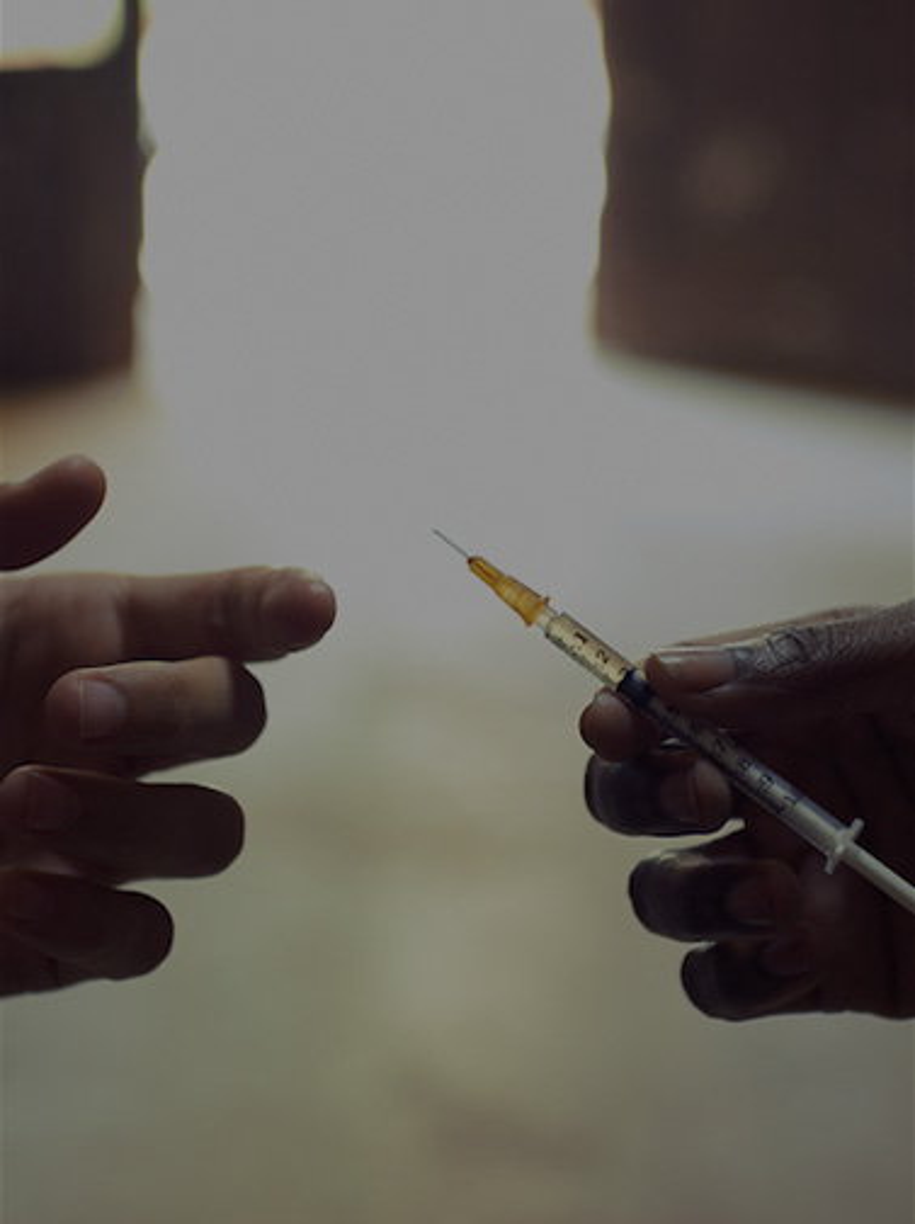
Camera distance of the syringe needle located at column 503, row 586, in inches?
Its depth is about 19.0 in.
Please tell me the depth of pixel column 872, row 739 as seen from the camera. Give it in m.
About 0.546 m from the camera.
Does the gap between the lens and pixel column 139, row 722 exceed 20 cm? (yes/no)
Yes.
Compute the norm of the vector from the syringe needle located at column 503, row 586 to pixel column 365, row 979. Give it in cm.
Approximately 21.9 cm.
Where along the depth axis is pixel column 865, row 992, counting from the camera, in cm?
Somewhere near 54.2 cm.
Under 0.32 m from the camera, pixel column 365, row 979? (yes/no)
No.
